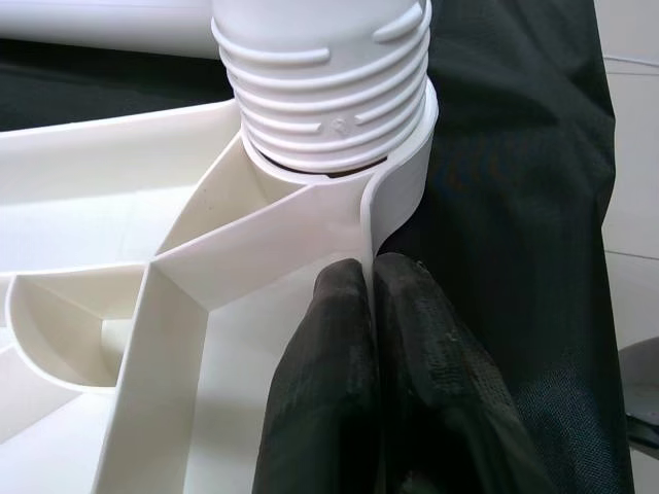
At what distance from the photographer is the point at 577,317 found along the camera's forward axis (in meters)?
0.122

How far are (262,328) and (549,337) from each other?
8.6cm

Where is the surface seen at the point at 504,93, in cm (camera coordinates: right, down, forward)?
(7.0, -6.3, 17.0)

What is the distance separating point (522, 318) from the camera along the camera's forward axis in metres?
0.123

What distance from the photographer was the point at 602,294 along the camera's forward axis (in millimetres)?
129

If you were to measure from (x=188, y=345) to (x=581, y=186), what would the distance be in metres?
0.146

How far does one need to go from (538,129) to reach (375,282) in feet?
0.377

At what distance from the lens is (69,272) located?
140 millimetres

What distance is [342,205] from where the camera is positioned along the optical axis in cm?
11.4

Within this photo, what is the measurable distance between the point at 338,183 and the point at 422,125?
0.029 m

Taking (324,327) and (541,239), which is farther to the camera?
(541,239)

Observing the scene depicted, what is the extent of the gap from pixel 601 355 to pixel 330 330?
0.308 ft

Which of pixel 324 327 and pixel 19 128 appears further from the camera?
pixel 19 128

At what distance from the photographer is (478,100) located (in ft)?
0.558

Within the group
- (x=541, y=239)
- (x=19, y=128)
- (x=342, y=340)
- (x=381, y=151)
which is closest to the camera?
(x=342, y=340)

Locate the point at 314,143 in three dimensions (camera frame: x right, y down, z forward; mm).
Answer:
(-5, -25, 99)

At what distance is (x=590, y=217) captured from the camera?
0.144 meters

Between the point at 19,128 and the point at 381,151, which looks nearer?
the point at 381,151

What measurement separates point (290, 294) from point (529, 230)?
8.2 centimetres

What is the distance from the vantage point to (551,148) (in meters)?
0.156

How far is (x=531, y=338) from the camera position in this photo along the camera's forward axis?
0.120 m

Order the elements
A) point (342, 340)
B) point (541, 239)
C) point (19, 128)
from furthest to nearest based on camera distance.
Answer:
point (19, 128)
point (541, 239)
point (342, 340)

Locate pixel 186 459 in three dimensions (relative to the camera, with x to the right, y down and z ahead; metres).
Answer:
(-0.042, 0.061, 0.117)
